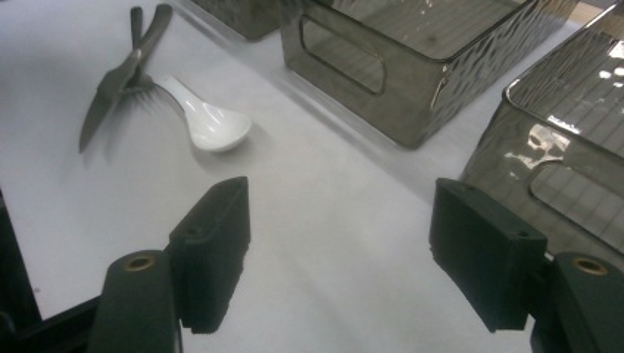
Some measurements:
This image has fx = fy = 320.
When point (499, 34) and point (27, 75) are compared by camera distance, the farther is point (27, 75).
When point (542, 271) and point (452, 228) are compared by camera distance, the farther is point (452, 228).
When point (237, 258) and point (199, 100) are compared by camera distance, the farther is point (199, 100).
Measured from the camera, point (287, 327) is 6.6 inches away.
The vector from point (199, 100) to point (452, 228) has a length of 8.9 inches.
